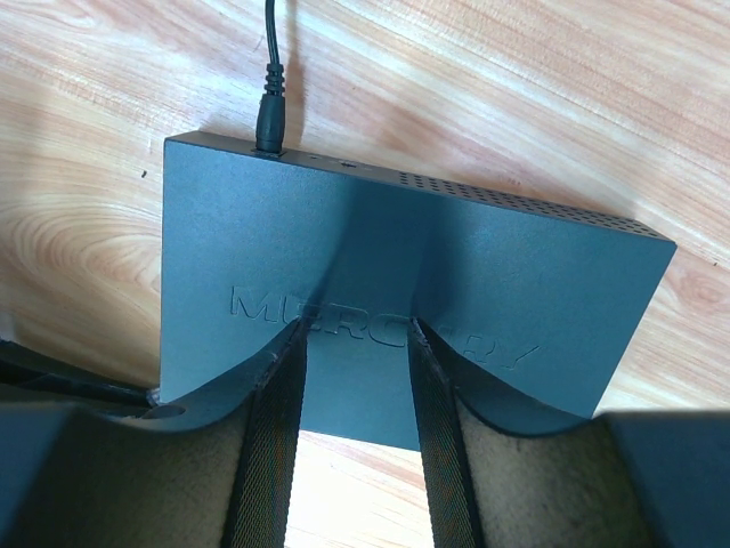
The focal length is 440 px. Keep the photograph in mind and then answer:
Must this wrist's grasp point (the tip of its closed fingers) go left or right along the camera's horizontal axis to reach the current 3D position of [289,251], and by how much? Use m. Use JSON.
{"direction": "left", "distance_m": 0.021}

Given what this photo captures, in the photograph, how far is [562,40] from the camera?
0.135 m

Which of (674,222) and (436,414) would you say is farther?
(674,222)

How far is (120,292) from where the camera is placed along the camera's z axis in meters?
0.178

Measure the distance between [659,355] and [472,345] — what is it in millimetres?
88

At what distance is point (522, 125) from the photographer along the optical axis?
0.145 meters

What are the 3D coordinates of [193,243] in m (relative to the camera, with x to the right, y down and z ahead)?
(-0.053, -0.009, 0.142)

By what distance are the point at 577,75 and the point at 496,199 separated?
0.047 m

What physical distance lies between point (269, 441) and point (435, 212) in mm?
79

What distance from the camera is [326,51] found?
0.140 meters

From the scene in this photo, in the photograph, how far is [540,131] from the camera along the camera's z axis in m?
0.146

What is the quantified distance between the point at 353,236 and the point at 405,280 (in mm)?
22

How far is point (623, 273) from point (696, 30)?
0.251 feet

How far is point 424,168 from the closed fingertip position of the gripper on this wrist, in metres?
0.061

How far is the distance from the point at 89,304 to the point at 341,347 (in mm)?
110

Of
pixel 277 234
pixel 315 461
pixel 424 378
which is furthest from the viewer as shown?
pixel 315 461

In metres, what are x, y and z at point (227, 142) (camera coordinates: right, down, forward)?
(-0.043, -0.042, 0.142)

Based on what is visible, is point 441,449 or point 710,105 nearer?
point 441,449

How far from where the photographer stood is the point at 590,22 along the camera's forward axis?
13.3 centimetres

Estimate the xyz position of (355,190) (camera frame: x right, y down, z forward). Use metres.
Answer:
(-0.001, -0.024, 0.131)

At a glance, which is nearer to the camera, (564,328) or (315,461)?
(564,328)

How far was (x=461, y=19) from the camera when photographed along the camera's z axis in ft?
0.441

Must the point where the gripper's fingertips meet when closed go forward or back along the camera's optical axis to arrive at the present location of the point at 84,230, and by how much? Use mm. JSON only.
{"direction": "forward", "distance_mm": 19}

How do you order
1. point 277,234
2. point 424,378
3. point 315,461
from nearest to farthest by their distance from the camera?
1. point 424,378
2. point 277,234
3. point 315,461

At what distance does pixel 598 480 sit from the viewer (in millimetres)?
37

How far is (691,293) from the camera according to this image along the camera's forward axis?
0.540 feet

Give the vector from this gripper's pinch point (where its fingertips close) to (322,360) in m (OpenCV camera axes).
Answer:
(-0.012, 0.010, 0.005)
